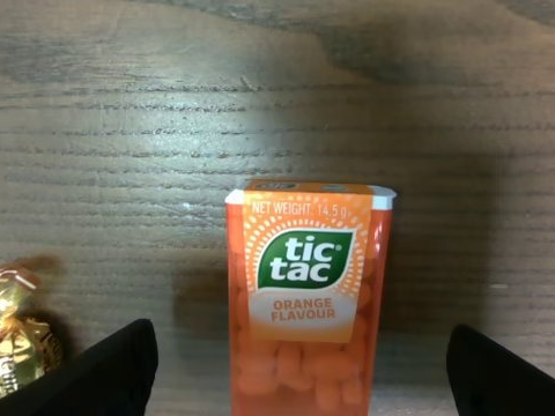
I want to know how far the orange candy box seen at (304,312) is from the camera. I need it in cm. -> Around 8.6cm.
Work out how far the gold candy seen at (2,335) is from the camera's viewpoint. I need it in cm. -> Around 10.2cm.
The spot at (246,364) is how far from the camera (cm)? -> Around 9.0cm.
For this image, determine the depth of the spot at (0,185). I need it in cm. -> Around 10.1cm.
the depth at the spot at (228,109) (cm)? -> Around 9.4cm.
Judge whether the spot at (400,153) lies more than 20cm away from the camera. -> No.
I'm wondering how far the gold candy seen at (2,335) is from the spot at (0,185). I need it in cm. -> Around 4.0cm.
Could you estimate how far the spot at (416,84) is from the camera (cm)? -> Around 9.1cm.
